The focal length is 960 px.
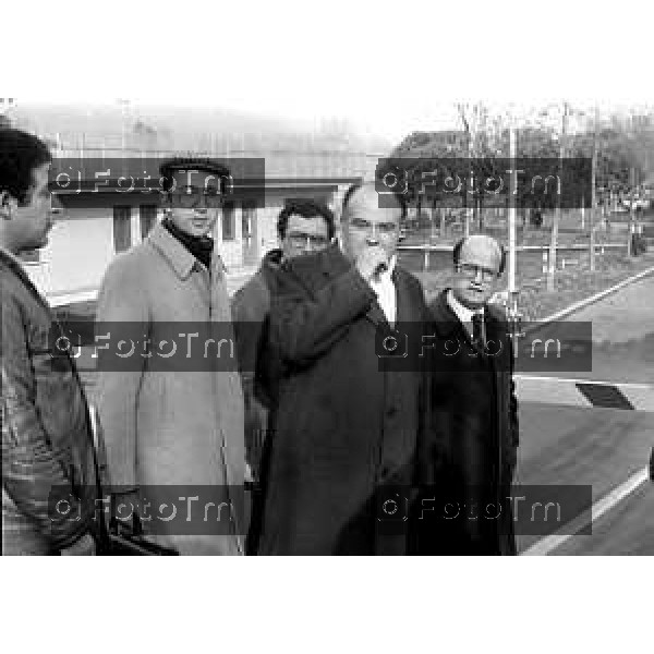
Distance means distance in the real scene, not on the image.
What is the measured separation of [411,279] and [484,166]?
0.30 meters

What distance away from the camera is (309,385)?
199 cm

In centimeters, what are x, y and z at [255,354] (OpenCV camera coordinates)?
(-15, 6, 205)

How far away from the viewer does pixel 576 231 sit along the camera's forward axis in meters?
2.09

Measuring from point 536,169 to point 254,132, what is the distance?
619mm

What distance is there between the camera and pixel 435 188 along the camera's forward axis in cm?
205

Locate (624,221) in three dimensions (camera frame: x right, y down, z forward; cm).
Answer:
(67, -24, 215)

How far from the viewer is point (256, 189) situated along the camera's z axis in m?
2.07

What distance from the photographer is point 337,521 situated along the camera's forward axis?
2102 mm

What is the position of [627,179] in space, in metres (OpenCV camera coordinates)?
(0.66, -0.33, 2.11)

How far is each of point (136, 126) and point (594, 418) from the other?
1.23m

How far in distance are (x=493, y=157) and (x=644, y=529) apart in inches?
36.3

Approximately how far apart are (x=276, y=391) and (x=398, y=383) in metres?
0.26

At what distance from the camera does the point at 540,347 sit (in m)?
2.18

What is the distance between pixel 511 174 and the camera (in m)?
2.06

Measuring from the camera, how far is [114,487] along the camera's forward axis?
6.68ft

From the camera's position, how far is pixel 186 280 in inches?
78.6

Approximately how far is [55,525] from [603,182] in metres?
1.37
